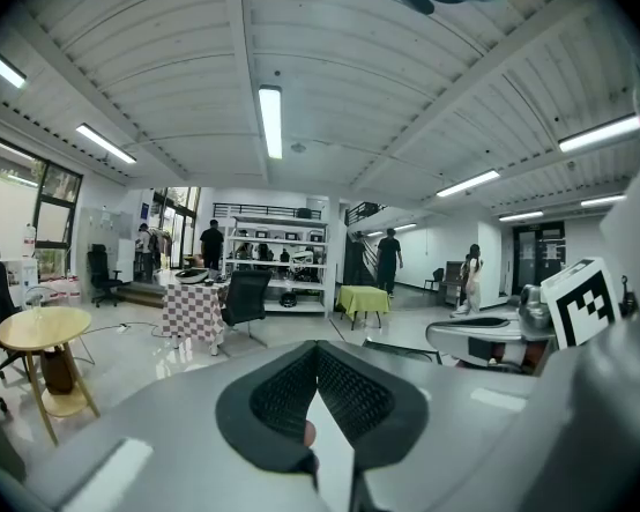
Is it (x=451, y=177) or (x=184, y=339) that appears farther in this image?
(x=451, y=177)

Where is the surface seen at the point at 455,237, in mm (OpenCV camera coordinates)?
(3849, -540, 4233)

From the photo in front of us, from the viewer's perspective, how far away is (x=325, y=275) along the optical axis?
12.087ft

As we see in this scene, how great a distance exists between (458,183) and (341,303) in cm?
294.0

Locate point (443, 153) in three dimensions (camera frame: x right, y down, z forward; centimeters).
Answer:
(192.9, -162.6, 219.3)

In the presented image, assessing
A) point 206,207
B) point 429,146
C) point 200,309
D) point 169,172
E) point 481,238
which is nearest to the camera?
point 200,309

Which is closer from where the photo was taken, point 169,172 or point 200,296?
point 200,296

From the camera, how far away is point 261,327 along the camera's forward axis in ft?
8.427

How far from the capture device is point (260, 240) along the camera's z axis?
10.306ft

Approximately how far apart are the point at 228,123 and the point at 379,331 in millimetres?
3916

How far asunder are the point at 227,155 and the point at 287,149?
114.3cm

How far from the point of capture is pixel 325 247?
3758 millimetres

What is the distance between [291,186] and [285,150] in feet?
3.603

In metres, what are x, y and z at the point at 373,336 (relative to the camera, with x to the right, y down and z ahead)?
(0.834, 1.254, 2.495)

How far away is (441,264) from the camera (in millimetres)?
4600

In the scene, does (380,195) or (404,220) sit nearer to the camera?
(380,195)

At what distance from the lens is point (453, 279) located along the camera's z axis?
13.827 feet

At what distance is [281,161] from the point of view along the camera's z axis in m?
2.971

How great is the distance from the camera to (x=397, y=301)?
458.3 cm

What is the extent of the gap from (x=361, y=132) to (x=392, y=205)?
2411 mm

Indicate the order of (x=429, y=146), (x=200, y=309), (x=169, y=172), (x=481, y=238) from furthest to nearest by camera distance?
(x=481, y=238)
(x=169, y=172)
(x=429, y=146)
(x=200, y=309)

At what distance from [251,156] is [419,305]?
5.245m

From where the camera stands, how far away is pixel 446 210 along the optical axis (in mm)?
4372
